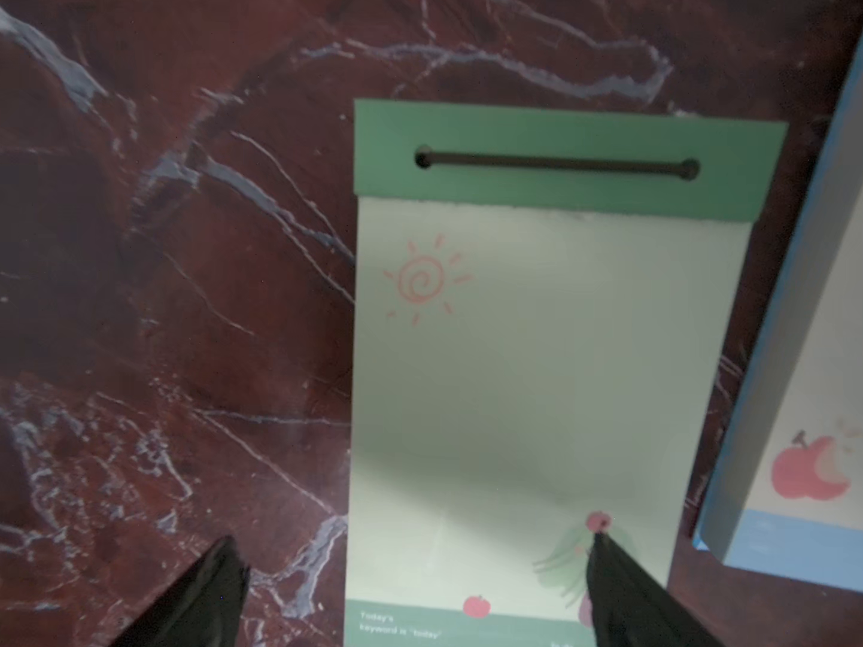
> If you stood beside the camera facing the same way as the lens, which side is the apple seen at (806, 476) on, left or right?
right
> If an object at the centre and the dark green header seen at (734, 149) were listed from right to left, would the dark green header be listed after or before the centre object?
before
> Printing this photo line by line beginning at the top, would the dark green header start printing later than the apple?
no
